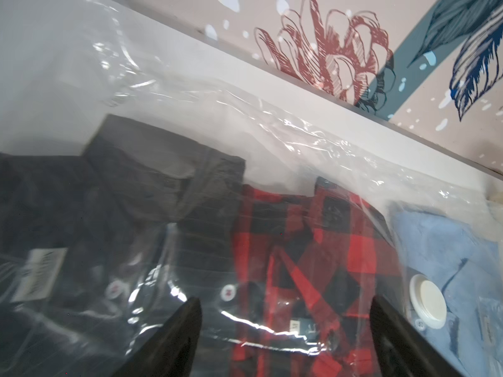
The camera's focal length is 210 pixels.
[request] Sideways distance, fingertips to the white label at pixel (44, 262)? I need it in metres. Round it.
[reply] Left: 0.16 m.
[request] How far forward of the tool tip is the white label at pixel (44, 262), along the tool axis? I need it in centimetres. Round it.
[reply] About 4 cm.
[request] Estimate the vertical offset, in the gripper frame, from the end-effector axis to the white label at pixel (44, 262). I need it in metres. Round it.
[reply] Down: 0.02 m.
